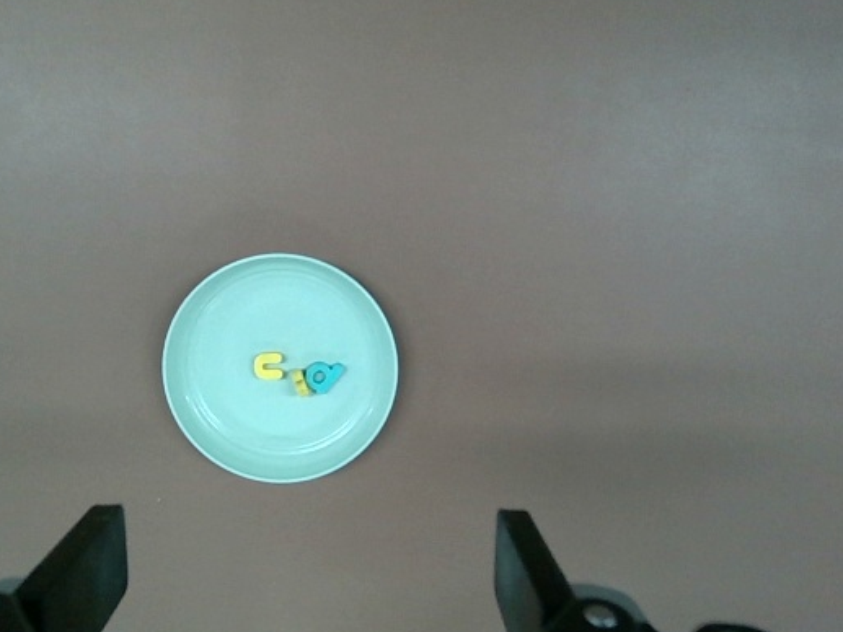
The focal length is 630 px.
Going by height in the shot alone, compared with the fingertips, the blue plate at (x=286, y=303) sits higher.
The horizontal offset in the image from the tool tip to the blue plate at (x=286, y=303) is 5 cm to the left.
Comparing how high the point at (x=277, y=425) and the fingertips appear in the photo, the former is higher.
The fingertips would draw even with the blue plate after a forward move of 38 cm.
